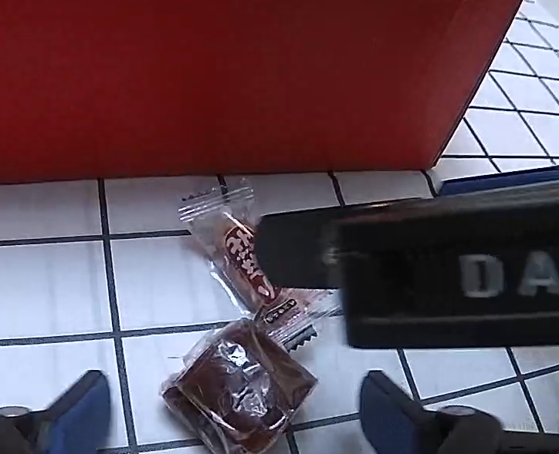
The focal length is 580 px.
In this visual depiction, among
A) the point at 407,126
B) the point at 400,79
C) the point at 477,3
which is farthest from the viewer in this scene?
the point at 407,126

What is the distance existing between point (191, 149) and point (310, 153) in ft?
0.157

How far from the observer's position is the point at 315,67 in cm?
18.6

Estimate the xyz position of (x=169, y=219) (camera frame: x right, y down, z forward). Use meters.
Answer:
(-0.039, -0.003, 0.205)

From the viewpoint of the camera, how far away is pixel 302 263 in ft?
0.416

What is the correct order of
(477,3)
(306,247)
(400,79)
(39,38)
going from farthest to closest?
(400,79), (477,3), (39,38), (306,247)

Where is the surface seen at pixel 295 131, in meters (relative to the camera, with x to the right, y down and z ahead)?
(0.006, -0.035, 0.212)

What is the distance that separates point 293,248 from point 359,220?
0.029 metres

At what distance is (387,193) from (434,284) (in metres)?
0.149

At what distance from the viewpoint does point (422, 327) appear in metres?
0.096

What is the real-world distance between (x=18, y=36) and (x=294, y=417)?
13.9 centimetres

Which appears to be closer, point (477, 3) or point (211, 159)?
point (477, 3)

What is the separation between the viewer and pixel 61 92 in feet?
0.549

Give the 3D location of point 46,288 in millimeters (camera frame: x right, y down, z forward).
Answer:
(-75, 20, 176)

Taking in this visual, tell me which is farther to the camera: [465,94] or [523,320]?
[465,94]

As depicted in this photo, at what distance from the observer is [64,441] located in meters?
0.109

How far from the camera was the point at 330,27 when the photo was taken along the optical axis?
172mm

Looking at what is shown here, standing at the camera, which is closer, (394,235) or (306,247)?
(394,235)

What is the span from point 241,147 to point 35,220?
7.9cm

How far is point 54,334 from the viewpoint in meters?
0.167

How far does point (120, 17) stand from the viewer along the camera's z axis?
150mm

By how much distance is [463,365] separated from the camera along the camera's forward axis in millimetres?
196

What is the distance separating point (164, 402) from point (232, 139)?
97 mm
